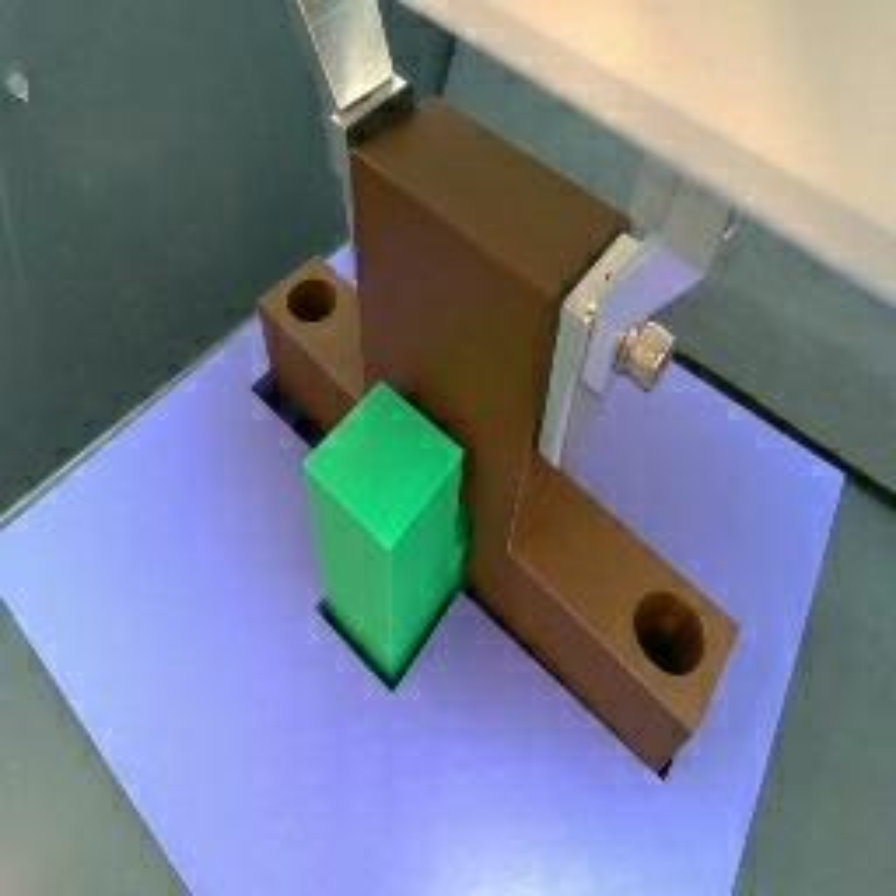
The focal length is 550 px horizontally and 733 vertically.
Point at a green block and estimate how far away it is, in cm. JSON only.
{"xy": [383, 488], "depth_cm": 13.7}
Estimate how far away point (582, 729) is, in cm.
16.4
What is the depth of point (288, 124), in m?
0.313
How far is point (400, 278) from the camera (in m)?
0.137
